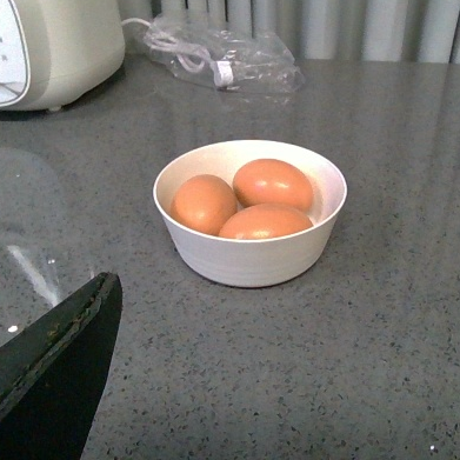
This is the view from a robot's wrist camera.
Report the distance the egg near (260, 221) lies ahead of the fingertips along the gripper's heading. It's 14.0cm.
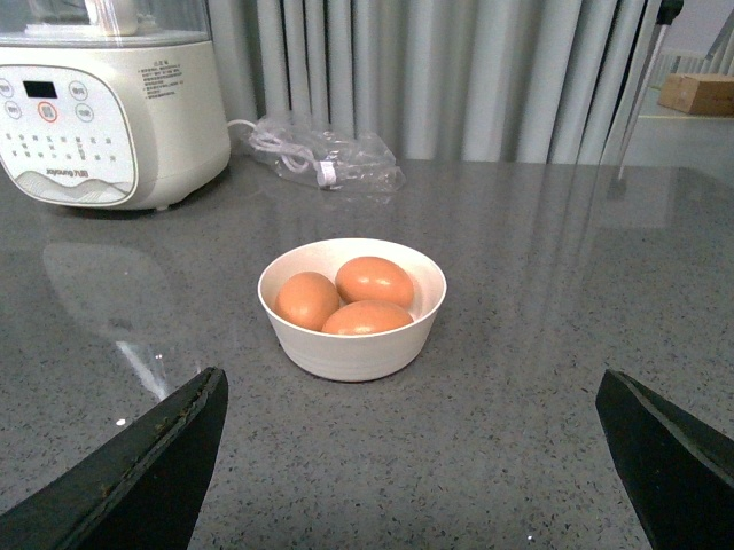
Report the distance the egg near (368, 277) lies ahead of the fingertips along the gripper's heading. It's 19.4cm.
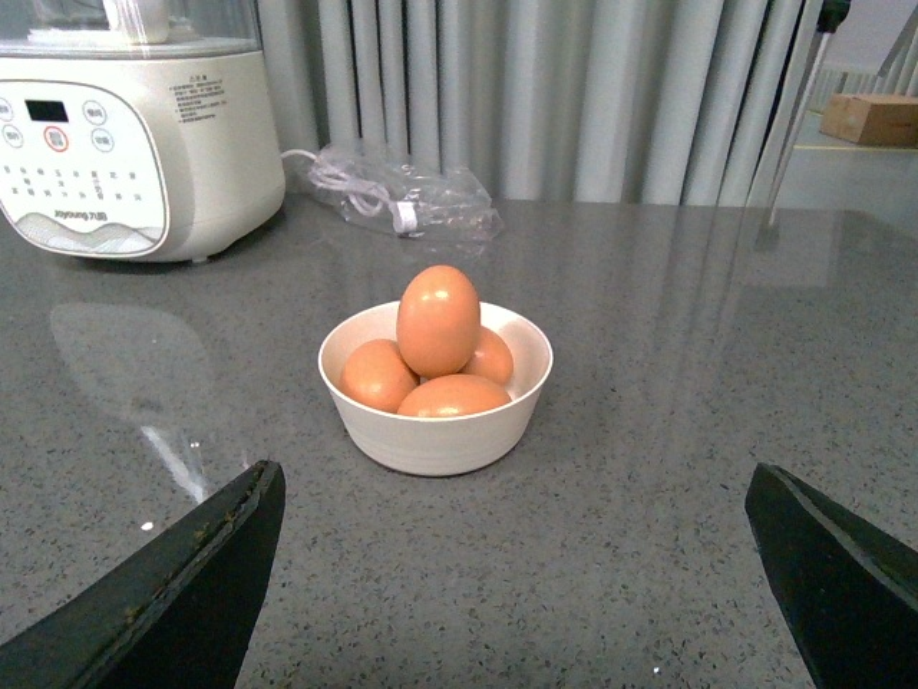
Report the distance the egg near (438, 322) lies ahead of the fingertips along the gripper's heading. It's 16.8cm.
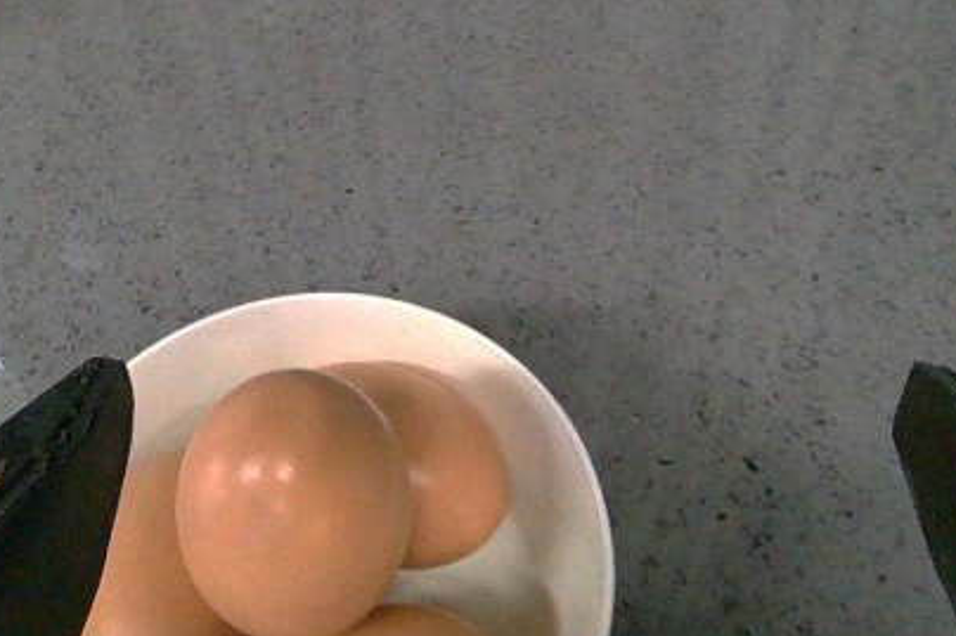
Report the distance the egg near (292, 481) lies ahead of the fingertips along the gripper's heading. It's 3.3cm.
